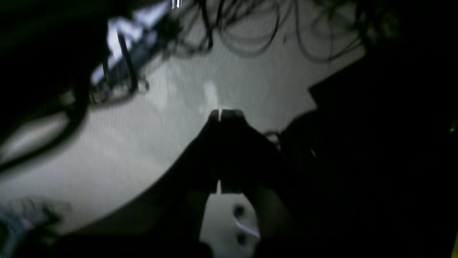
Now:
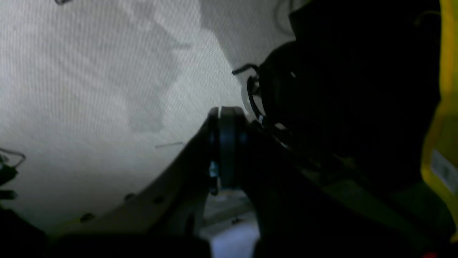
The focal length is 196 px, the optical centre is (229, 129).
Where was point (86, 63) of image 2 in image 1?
[121, 138]
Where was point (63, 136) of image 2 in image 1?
[103, 191]
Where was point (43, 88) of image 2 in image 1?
[87, 157]
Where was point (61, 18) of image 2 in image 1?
[100, 108]
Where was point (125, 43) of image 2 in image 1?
[152, 123]
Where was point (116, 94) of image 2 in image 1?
[145, 160]
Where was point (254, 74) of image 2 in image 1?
[276, 139]
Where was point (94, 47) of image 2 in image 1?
[127, 127]
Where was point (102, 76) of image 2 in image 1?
[133, 148]
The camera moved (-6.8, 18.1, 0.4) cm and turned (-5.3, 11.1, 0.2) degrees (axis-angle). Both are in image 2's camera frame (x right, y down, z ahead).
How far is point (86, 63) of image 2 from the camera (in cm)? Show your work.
In image 1: (121, 138)
Lens distortion: small
Without the rotation = (121, 138) rotated by (5.3, -11.1, -0.2) degrees = (65, 120)
Parallax in y = 120 − 63 = 57 px
Pixels from centre = 120 − 129 = -9 px
Depth = (focal length × move down − pixels from centre × move ahead) / parallax = (196 × 18.1 − (-9) × 0.4) / 57 = (3547.6 − (-3.6)) / 57 = 3551.2 / 57 = 62.3 cm
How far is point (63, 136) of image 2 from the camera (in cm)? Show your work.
In image 1: (103, 191)
Lens distortion: small
Without the rotation = (103, 191) rotated by (5.3, -11.1, -0.2) degrees = (46, 180)
Parallax in y = 180 − 136 = 44 px
Pixels from centre = 180 − 129 = 51 px
Depth = (focal length × move down − pixels from centre × move ahead) / parallax = (196 × 18.1 − 51 × 0.4) / 44 = (3547.6 − 20.4) / 44 = 3527.2 / 44 = 80.2 cm
